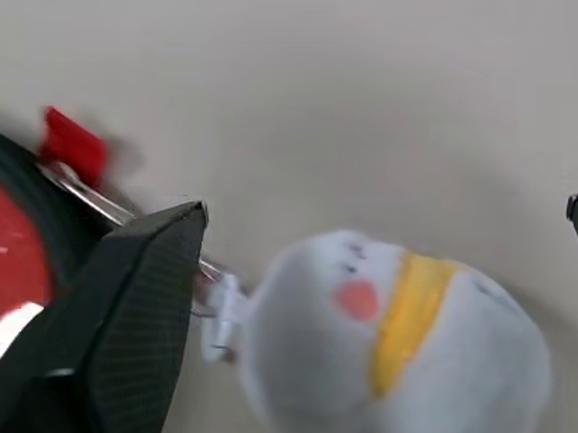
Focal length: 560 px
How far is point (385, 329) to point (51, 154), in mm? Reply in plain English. Taking depth into account, point (385, 329) and point (51, 154) are 107 millimetres apart.
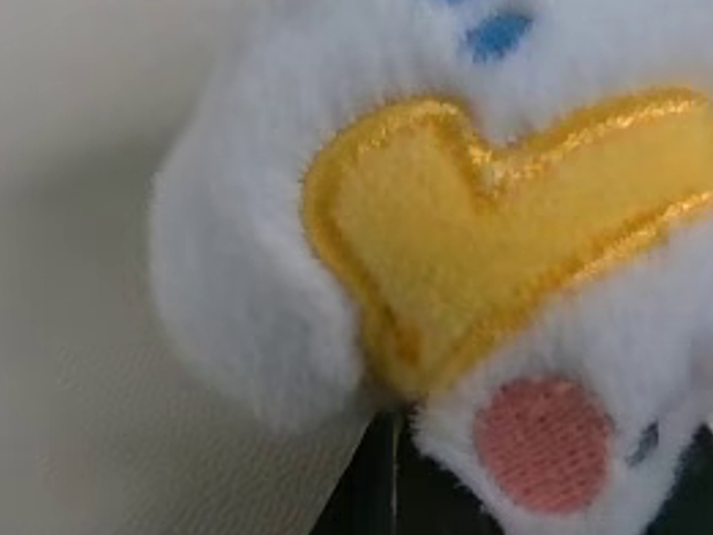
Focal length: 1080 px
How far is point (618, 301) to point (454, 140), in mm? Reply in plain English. Taking depth into account, point (618, 301) and point (454, 140) are 15 millimetres apart.
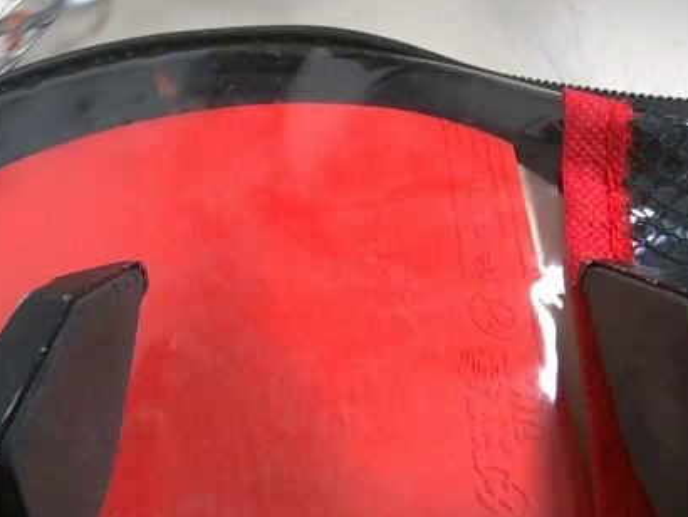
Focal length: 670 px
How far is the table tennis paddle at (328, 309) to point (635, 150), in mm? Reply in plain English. Taking depth into account, the table tennis paddle at (328, 309) and point (635, 150) are 59 millimetres apart.
